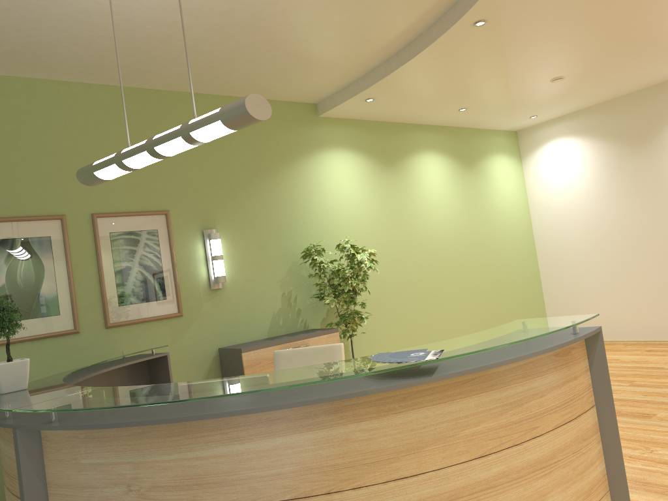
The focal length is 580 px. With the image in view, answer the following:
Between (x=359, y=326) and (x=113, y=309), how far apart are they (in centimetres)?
276

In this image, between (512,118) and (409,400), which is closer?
(409,400)

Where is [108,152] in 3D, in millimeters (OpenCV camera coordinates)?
(-2010, -875, 5159)

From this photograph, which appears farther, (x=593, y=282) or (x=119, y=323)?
(x=593, y=282)

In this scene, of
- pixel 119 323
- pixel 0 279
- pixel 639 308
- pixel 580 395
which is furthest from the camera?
pixel 639 308

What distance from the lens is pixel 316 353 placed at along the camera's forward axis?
3825 mm

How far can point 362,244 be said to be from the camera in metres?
6.84

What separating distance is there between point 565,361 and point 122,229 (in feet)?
13.0

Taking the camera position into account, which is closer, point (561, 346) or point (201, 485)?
point (201, 485)

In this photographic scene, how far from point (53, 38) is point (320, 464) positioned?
375 centimetres

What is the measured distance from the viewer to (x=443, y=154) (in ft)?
26.0

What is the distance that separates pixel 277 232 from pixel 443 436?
421 centimetres

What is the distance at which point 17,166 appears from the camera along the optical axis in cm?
470

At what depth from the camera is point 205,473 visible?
2060 mm

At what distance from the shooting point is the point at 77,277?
4.87 metres

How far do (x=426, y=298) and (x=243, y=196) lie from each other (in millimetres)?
2802

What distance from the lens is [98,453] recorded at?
218 centimetres

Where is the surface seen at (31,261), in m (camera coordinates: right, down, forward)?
(-2.44, 0.09, 4.67)

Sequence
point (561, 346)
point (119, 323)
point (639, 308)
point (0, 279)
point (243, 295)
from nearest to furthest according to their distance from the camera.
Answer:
1. point (561, 346)
2. point (0, 279)
3. point (119, 323)
4. point (243, 295)
5. point (639, 308)

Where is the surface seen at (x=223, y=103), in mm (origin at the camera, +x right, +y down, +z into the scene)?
(-1134, -1509, 5934)

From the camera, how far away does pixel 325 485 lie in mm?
2041

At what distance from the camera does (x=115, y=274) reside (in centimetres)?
506

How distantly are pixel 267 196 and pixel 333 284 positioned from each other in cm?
116
